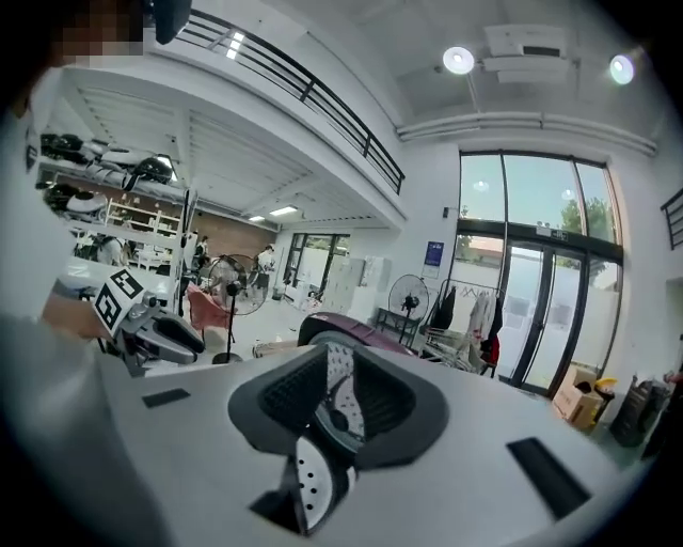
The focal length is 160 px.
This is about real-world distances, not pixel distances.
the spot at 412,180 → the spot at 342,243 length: 2.4 m
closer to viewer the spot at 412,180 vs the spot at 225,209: The spot at 412,180
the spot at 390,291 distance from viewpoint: 3.2 m
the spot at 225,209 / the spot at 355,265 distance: 4.9 m
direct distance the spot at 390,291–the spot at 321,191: 2.4 m
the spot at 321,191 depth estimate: 2.9 m
